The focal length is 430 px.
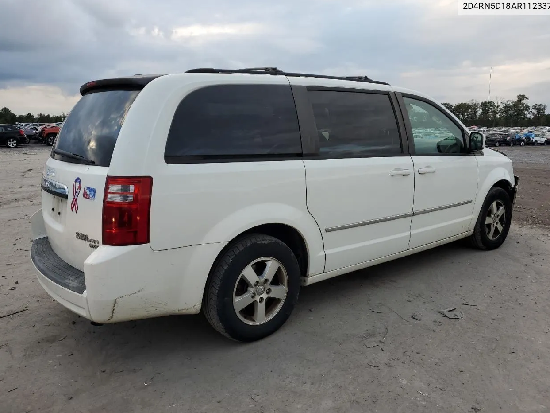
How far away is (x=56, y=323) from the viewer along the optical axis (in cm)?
344

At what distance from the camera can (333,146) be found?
3.44m

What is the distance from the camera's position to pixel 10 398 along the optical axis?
2521 mm

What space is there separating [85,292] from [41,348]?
2.99 feet

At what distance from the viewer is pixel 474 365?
280 cm

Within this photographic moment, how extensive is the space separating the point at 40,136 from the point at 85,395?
33190mm

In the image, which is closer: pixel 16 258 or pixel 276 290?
pixel 276 290

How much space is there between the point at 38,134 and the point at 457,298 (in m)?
34.2

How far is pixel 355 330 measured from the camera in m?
3.29

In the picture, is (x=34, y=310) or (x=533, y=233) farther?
(x=533, y=233)

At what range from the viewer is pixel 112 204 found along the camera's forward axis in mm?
2488

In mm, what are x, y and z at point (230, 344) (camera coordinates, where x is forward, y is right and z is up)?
(3142, -320, -995)

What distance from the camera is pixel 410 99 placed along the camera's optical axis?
4.23 metres

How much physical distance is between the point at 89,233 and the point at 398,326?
233cm

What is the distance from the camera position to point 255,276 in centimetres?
302

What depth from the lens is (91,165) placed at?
107 inches

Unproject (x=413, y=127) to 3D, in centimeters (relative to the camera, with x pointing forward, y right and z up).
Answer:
(410, 131, 75)

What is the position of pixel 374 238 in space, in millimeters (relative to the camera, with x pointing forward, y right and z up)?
(3756, 862, -275)

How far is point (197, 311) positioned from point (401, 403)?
1364mm

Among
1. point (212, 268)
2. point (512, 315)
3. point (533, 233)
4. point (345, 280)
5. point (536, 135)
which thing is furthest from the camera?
point (536, 135)

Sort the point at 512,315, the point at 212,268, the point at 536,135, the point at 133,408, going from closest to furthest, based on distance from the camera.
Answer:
1. the point at 133,408
2. the point at 212,268
3. the point at 512,315
4. the point at 536,135

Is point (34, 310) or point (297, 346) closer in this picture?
point (297, 346)

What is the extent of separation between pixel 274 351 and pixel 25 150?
88.0 ft
